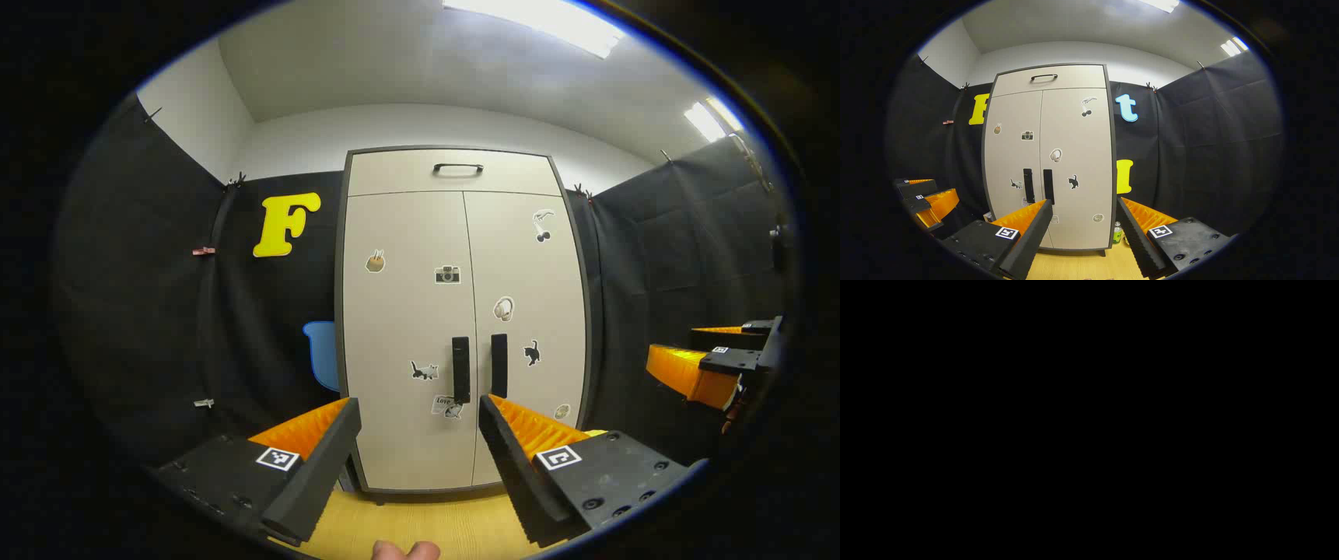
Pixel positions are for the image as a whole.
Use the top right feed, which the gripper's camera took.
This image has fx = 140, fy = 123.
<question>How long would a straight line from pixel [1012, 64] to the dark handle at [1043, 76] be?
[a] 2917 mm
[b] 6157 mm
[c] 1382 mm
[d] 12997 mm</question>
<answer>[c] 1382 mm</answer>
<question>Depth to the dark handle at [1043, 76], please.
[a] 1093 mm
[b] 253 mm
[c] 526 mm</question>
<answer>[c] 526 mm</answer>
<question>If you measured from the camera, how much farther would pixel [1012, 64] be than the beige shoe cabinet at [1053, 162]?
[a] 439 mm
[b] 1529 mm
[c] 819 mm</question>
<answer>[c] 819 mm</answer>
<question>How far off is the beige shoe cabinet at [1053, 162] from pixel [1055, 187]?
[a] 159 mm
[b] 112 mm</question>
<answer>[b] 112 mm</answer>
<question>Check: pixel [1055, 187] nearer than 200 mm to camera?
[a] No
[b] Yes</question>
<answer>[a] No</answer>
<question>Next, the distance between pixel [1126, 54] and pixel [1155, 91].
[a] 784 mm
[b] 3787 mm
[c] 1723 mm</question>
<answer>[a] 784 mm</answer>
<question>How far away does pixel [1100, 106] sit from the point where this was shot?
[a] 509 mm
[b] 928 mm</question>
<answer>[a] 509 mm</answer>
